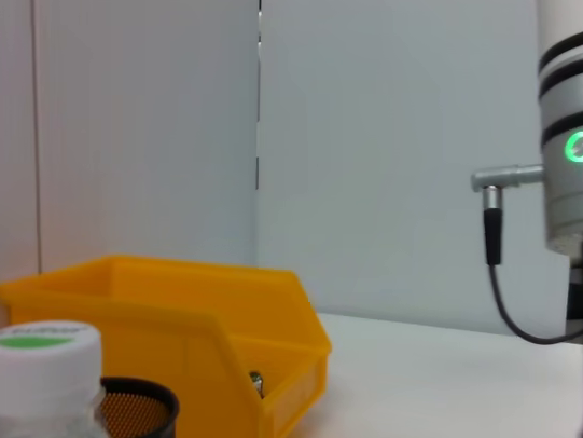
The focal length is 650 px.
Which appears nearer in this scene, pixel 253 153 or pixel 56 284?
pixel 56 284

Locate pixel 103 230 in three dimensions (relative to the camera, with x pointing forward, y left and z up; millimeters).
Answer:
(602, 170, -10)

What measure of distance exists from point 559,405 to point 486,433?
0.334ft

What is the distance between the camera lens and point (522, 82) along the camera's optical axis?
2.519 feet

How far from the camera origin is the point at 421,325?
84.6cm

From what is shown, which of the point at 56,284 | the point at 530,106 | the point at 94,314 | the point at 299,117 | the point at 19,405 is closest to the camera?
the point at 19,405

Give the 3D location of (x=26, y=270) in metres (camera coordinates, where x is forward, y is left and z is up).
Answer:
(0.519, 0.206, -0.040)

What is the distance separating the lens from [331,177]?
2.817ft

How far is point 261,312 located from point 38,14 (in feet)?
0.958

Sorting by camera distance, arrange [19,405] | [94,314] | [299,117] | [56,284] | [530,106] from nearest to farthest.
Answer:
[19,405] → [94,314] → [56,284] → [530,106] → [299,117]

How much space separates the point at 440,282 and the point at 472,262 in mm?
48

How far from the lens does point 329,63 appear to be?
2.750 ft

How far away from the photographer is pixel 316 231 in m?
0.877

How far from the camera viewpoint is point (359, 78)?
0.829m

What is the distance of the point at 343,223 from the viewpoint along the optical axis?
2.831ft

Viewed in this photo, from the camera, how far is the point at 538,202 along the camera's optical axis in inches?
30.76

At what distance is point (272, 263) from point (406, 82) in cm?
30.1

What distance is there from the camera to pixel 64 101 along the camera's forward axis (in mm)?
541

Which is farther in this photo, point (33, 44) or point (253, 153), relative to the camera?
point (253, 153)

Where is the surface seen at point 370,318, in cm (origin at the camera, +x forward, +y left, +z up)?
(86.9, -10.4, -13.2)

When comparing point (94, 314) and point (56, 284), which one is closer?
point (94, 314)

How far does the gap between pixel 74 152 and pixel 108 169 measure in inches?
1.86
